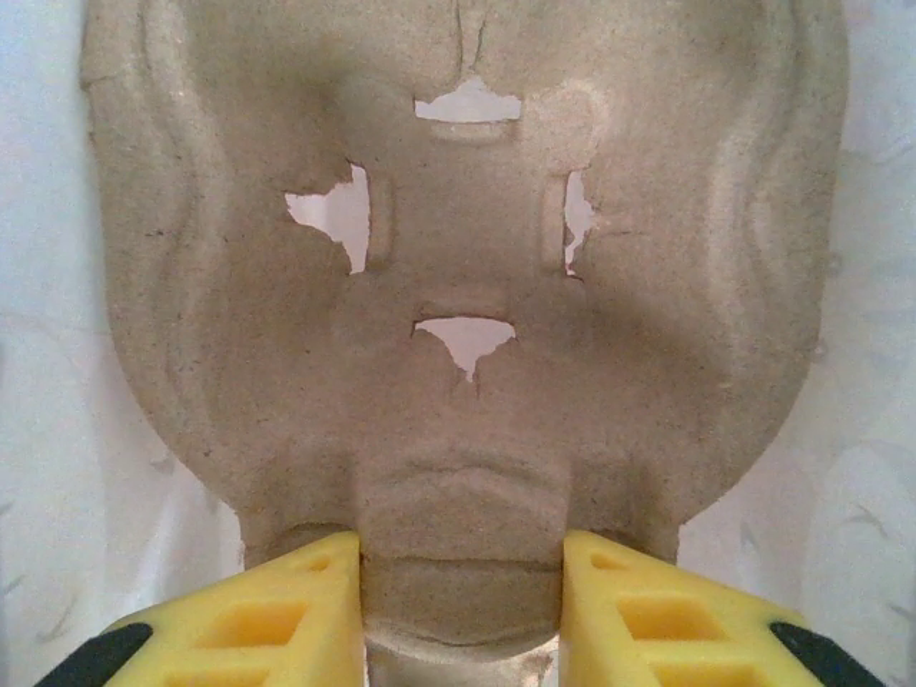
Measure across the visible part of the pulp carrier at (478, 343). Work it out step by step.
Physical size ≈ 10.1 cm
Edges: (116, 343), (815, 343)
Size in pixels = 815 - 116 = 699 px
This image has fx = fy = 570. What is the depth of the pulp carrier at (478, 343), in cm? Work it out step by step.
Distance from the camera = focal length * physical size / size in pixels = 570 * 10.1 / 699 = 8.2 cm
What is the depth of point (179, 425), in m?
0.084
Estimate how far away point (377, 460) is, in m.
0.087
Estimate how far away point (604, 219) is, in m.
0.092
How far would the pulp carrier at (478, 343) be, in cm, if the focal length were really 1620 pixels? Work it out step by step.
Distance from the camera = focal length * physical size / size in pixels = 1620 * 10.1 / 699 = 23.4 cm
